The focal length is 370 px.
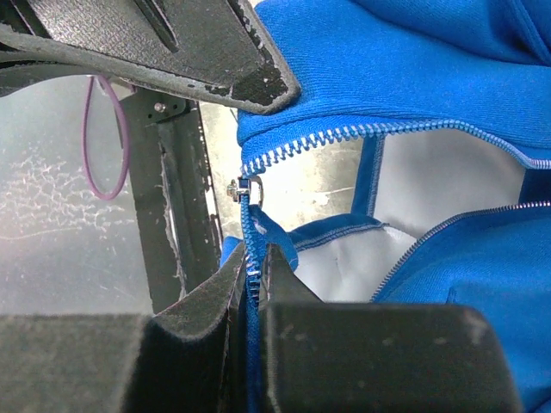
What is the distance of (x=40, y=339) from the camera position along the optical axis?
0.105 feet

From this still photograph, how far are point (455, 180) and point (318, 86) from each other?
0.299m

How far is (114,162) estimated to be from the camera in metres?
0.512

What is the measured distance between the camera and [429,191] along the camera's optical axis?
0.372 meters

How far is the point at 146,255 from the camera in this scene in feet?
1.607

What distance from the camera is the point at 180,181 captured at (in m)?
0.475

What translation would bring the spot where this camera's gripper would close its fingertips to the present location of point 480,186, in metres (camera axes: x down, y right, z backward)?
(-0.037, 0.202, -0.206)

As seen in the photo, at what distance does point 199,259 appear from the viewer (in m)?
0.465

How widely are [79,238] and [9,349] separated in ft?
1.857

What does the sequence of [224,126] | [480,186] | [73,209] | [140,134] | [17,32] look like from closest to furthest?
[17,32] → [480,186] → [224,126] → [140,134] → [73,209]

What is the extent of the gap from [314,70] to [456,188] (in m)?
0.299

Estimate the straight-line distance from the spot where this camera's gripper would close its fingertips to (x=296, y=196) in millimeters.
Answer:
277

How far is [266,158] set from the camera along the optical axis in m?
0.108

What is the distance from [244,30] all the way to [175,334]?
0.088 m

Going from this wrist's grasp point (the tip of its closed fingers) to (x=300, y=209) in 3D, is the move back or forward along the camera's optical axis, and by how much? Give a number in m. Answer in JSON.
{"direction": "forward", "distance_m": 0.272}

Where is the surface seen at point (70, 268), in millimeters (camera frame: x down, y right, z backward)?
(91, -299, -540)

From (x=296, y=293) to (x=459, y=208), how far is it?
1.063ft

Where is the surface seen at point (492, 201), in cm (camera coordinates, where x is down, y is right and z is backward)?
(-0.5, 20.6, -35.2)

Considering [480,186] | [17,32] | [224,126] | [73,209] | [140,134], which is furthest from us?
[73,209]

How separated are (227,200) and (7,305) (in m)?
0.425

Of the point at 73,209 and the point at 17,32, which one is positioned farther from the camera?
the point at 73,209

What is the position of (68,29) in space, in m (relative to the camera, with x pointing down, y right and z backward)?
(-0.050, -0.059, -0.105)

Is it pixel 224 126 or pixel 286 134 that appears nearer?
pixel 286 134

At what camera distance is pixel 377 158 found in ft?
1.277

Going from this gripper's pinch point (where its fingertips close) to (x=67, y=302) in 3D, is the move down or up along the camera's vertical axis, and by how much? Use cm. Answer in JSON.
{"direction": "down", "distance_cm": 12.2}

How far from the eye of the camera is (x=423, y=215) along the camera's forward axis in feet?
1.227

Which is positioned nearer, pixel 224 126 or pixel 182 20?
pixel 182 20
